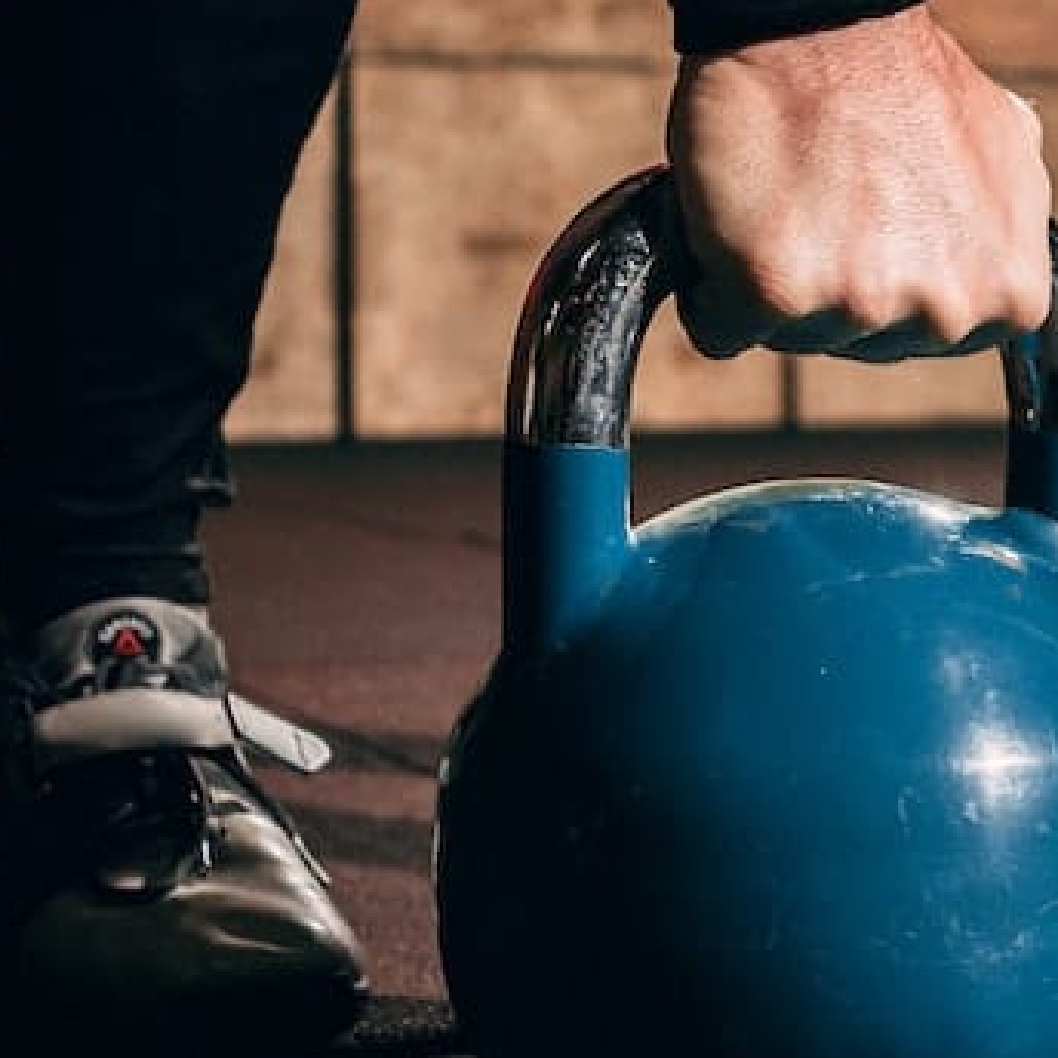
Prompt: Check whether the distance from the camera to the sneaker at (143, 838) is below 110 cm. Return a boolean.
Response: False

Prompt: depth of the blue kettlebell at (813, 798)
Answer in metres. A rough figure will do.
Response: Depth: 1.22 m.

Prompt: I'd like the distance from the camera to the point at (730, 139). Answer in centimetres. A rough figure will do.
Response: Roughly 122 cm from the viewpoint.

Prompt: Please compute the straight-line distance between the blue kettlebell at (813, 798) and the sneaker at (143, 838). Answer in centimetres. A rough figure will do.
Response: 32 cm

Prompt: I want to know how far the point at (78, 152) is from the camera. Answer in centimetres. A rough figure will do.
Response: About 151 cm.

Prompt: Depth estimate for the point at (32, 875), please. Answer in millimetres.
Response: Approximately 1457 mm.

